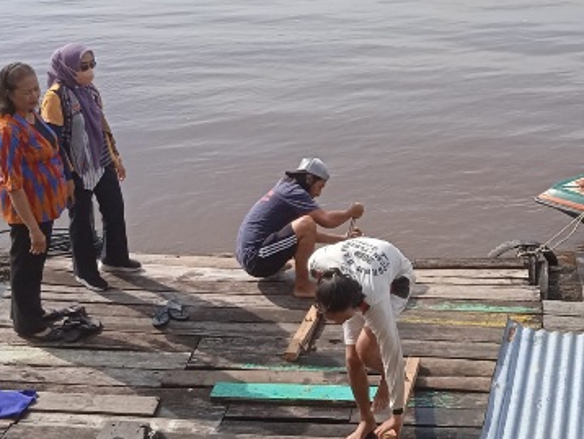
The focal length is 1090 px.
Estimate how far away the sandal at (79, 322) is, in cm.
701.2
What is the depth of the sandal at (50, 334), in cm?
694.5
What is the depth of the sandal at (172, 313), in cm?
727.3
